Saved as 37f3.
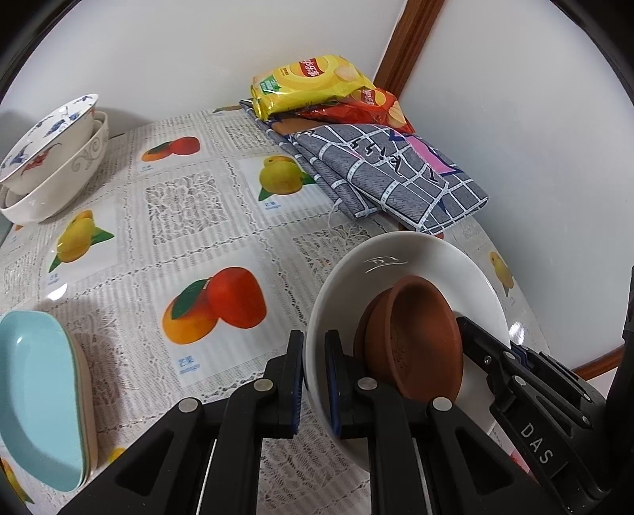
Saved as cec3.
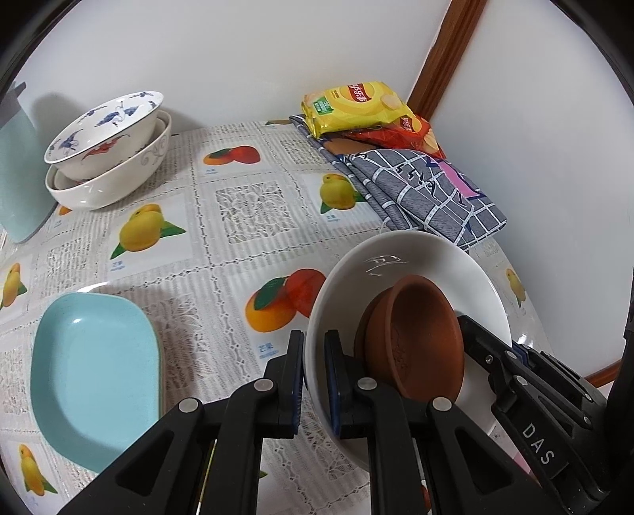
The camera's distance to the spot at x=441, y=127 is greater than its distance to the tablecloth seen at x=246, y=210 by 23 centimetres.
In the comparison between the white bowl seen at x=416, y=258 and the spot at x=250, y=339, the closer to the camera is the white bowl seen at x=416, y=258.
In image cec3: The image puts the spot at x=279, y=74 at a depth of 33 centimetres.
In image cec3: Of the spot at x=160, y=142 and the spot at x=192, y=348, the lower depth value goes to the spot at x=192, y=348.
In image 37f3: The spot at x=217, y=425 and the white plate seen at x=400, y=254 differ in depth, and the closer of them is the spot at x=217, y=425.
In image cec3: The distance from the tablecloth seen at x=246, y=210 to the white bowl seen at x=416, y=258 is 20 centimetres.
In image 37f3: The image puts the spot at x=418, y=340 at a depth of 13 centimetres.
